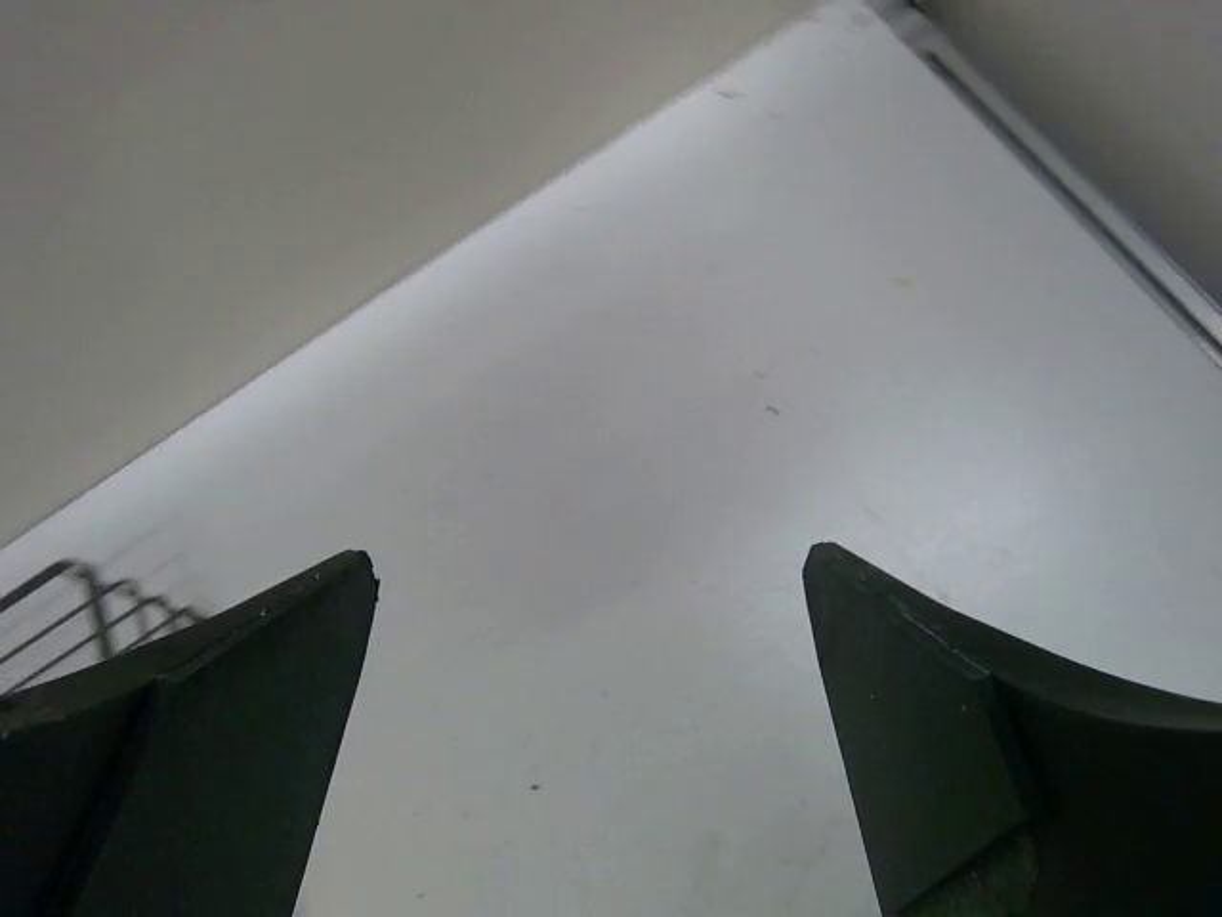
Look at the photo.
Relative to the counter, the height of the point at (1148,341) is 0.000 m.
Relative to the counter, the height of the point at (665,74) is 0.034 m.
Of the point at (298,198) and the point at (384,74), the point at (384,74) is higher.
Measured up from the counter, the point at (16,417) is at 0.099 m.
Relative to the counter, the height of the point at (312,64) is 0.173 m.
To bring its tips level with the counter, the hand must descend 0.283 m.
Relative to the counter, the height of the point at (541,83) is 0.083 m.
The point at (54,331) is 0.134 m above the counter.
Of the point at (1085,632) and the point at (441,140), the point at (1085,632) is lower.
